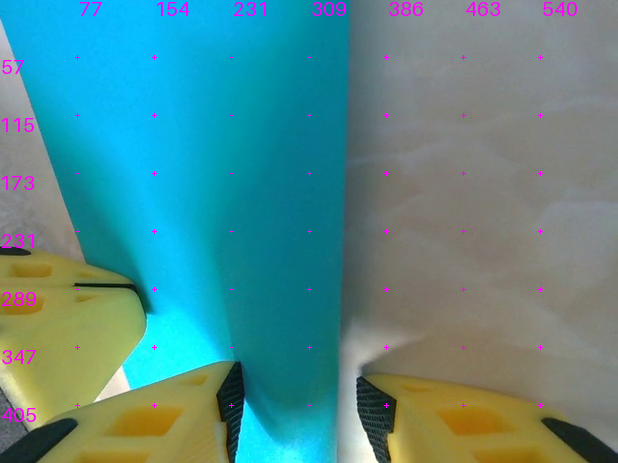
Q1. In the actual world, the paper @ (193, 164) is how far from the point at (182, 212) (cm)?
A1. 1.4 centimeters

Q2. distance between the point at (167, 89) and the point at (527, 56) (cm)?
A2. 6.0 centimeters

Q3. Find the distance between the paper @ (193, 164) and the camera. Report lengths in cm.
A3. 7.8 centimeters

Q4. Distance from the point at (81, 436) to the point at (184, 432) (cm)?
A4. 1.6 centimeters

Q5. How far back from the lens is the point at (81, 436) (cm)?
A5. 6.0 centimeters

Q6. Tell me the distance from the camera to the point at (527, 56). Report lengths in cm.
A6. 4.6 centimeters

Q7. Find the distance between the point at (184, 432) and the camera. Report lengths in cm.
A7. 6.1 centimeters

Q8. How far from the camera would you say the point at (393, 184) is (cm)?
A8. 6.1 centimeters

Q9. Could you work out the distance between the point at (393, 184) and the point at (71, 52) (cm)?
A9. 7.4 centimeters

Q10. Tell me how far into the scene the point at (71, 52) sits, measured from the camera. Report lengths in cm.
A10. 8.0 centimeters

